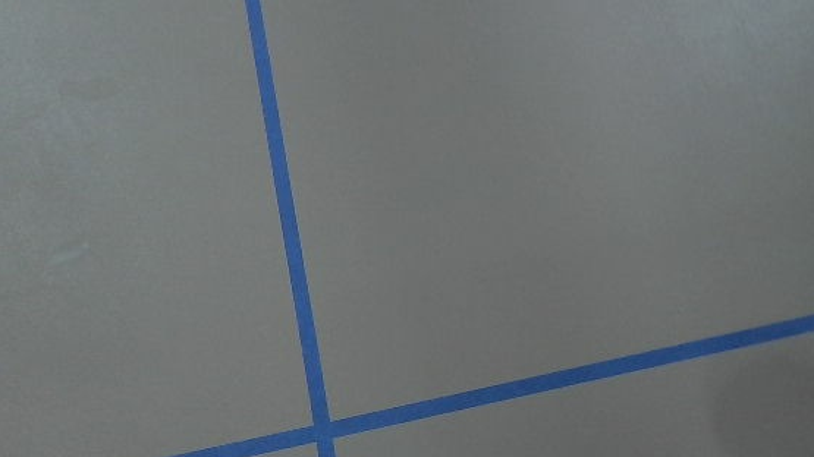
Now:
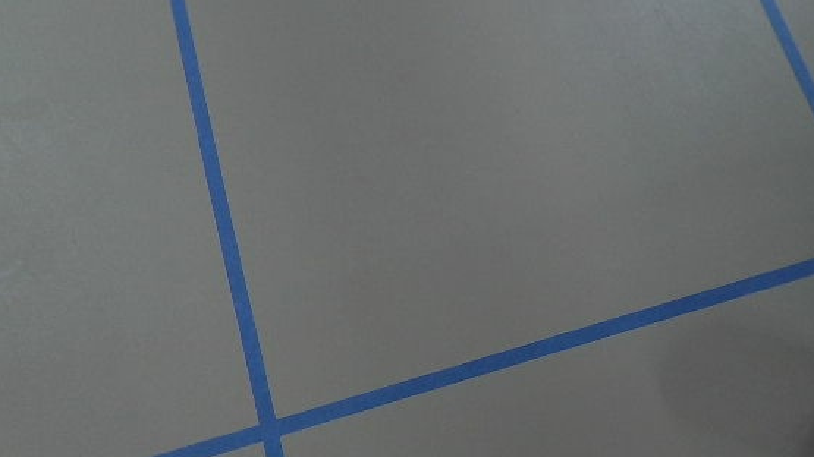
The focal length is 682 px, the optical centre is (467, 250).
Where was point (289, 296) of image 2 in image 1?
[349, 299]
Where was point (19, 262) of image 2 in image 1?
[85, 245]
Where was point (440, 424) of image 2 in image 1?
[492, 439]
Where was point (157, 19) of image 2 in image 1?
[229, 5]
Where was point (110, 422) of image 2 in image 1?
[169, 411]
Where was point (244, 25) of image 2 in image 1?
[316, 16]
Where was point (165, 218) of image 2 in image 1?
[229, 211]
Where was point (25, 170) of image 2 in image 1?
[94, 152]
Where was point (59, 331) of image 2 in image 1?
[122, 317]
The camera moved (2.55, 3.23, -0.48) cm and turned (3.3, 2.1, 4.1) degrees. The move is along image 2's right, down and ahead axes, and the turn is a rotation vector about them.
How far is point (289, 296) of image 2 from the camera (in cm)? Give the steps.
Match in image 1: (349, 299)
Lens distortion: small
With the camera's turn undone = (349, 299) rotated by (-3.3, -2.1, -4.1) degrees = (328, 348)
Shift in y = 348 - 296 = 52 px
Pixels from centre = 348 - 250 = 98 px
Depth = (focal length * move down - pixels from centre * move ahead) / shift = (682 * 3.23 - 98 * (-0.48)) / 52 = (2202.86 - (-47.04)) / 52 = 2249.9 / 52 = 43.3 cm
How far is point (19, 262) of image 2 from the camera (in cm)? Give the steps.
Match in image 1: (85, 245)
Lens distortion: small
With the camera's turn undone = (85, 245) rotated by (-3.3, -2.1, -4.1) degrees = (53, 314)
Shift in y = 314 - 262 = 52 px
Pixels from centre = 314 - 250 = 64 px
Depth = (focal length * move down - pixels from centre * move ahead) / shift = (682 * 3.23 - 64 * (-0.48)) / 52 = (2202.86 - (-30.72)) / 52 = 2233.58 / 52 = 43.0 cm
